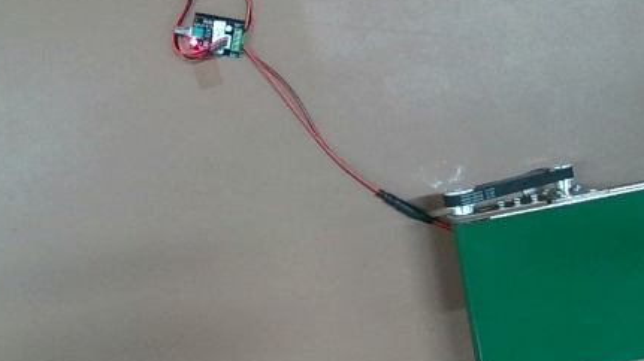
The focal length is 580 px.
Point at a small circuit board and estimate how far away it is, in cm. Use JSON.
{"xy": [218, 35], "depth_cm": 54.4}
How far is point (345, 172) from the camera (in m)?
0.561
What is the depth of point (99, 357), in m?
0.594
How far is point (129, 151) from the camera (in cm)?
57.1
